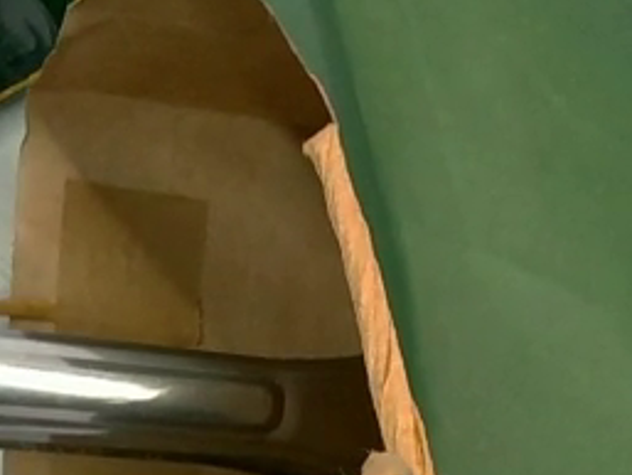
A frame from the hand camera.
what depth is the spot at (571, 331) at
Roughly 7.3 inches from the viewpoint.
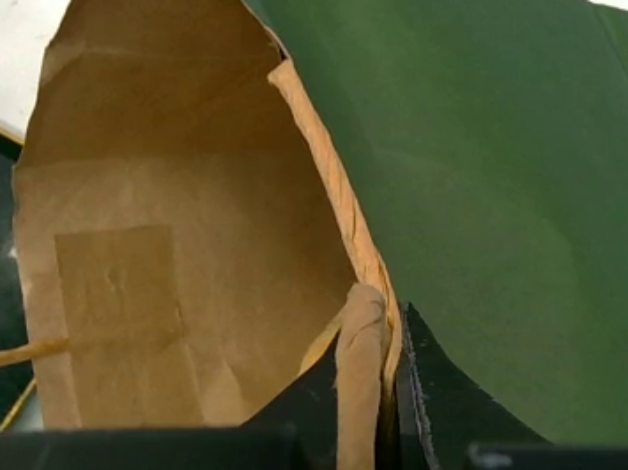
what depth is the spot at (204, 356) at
Roughly 10.5 inches from the viewpoint.
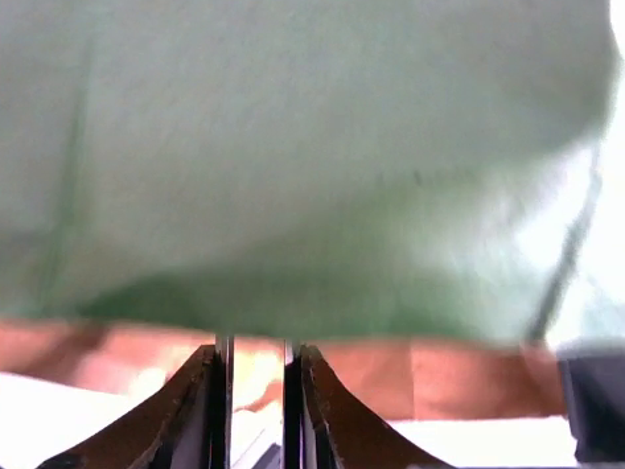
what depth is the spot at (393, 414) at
Roughly 7.8 inches from the viewpoint.
